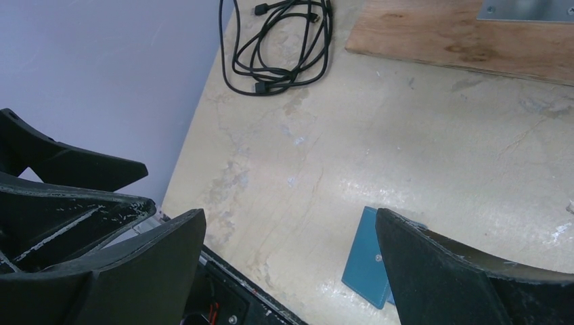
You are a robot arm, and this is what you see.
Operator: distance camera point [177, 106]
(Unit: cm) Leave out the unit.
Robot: 69.6
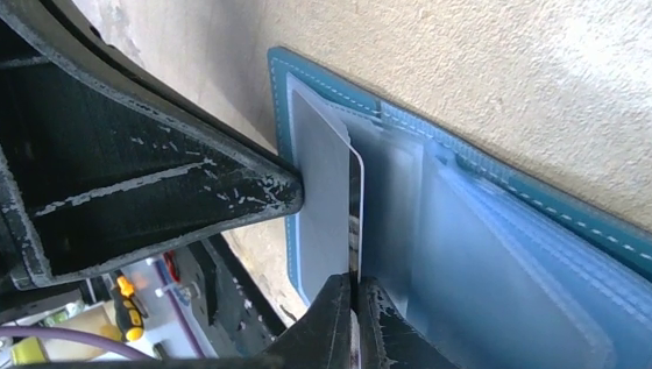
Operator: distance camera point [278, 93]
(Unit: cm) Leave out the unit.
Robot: 17.6
